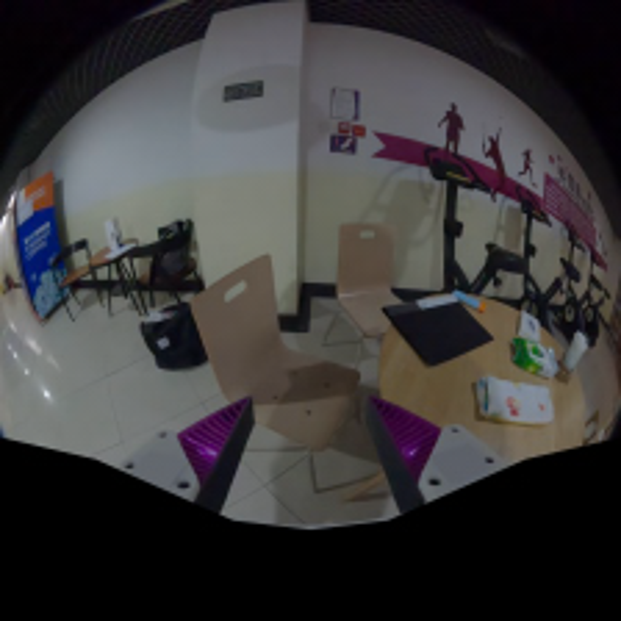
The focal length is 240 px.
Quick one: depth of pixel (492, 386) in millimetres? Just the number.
427
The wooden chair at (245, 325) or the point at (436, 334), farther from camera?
wooden chair
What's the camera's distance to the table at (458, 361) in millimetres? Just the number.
542
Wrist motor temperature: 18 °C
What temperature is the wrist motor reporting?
The wrist motor is reporting 18 °C.
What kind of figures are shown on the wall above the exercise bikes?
Silhouettes of people being active
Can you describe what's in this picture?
A wide-angle view of a room with light wooden chairs, a round table holding a black flat item and some packets, a row of exercise bikes along the wall, and a gripper's two purple-lined fingers in front.
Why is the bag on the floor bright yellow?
It isn't yellow; it's black.
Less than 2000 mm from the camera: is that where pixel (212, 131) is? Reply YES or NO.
YES
